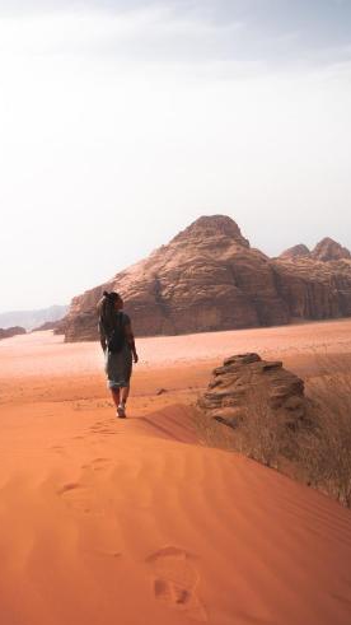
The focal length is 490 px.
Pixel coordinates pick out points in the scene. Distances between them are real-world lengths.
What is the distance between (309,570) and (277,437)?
11.3 feet

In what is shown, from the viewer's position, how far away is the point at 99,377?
17.3 meters

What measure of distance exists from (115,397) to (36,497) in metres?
4.02

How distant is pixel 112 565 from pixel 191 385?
11.6 meters

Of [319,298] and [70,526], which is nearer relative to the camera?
[70,526]

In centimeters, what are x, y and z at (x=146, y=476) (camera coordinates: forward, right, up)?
(332, -20, -117)

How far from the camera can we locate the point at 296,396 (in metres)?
8.13

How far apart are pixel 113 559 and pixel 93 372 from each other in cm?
1816

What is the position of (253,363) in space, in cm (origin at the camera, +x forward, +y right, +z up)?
(926, 145, -101)

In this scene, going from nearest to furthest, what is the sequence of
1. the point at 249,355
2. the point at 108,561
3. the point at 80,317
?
1. the point at 108,561
2. the point at 249,355
3. the point at 80,317

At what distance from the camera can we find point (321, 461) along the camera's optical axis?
4875mm

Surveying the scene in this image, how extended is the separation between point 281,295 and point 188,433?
51.7 metres

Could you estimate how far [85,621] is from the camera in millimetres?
1573

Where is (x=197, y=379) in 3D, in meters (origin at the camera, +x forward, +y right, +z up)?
(14.53, 0.64, -2.09)

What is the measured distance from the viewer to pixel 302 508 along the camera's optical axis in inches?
126

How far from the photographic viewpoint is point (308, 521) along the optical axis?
297cm

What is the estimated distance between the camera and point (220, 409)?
8076 millimetres

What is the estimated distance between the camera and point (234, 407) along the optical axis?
7.90m

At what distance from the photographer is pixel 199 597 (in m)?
1.88

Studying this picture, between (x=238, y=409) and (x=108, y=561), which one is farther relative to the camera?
(x=238, y=409)

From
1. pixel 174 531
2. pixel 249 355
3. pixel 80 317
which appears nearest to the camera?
pixel 174 531

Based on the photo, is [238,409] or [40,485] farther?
[238,409]

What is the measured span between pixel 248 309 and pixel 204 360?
103 feet
